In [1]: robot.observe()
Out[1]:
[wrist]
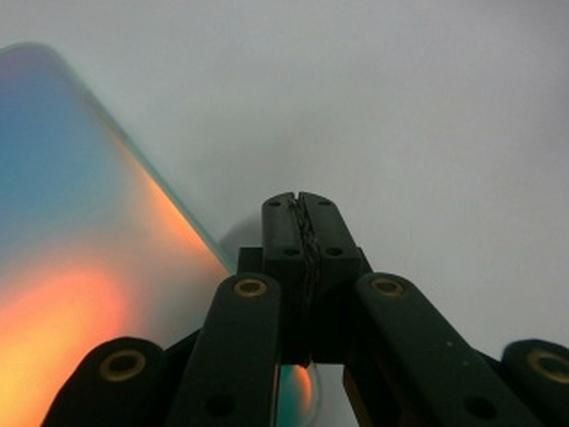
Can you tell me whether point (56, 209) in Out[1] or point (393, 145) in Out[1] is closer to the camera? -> point (56, 209) in Out[1]
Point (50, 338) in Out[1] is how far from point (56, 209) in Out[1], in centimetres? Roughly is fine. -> 4
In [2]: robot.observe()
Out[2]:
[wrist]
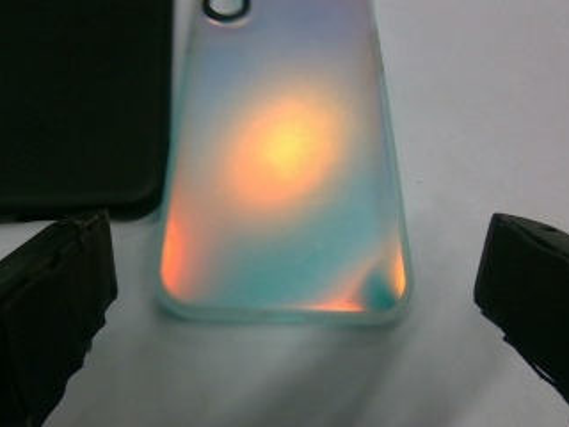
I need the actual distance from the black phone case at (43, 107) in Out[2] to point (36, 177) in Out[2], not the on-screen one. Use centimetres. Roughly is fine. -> 3
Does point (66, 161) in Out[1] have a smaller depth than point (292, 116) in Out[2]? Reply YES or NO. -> YES
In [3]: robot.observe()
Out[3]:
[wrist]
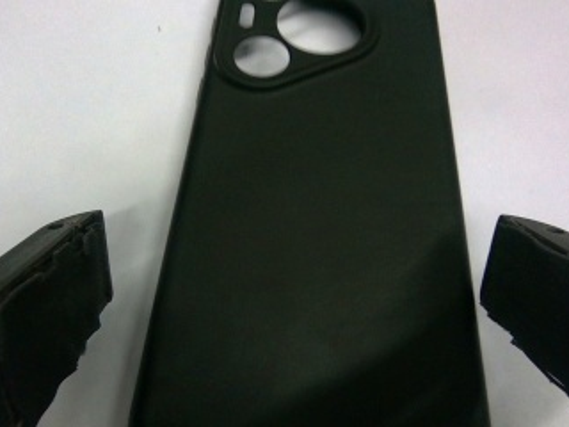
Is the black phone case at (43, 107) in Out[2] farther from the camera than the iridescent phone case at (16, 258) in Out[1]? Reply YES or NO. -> YES
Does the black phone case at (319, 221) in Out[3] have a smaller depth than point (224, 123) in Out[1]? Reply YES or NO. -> YES
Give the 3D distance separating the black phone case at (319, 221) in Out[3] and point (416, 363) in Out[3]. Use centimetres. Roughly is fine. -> 4
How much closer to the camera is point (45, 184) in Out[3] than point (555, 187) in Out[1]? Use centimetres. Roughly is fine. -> 3
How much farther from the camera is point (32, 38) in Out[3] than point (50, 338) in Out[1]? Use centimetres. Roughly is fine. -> 4
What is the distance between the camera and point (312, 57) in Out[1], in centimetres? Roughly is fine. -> 15
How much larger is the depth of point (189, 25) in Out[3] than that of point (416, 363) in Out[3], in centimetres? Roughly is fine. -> 6
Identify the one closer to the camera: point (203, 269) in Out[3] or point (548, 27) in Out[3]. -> point (203, 269) in Out[3]
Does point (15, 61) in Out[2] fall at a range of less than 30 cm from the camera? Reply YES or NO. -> YES
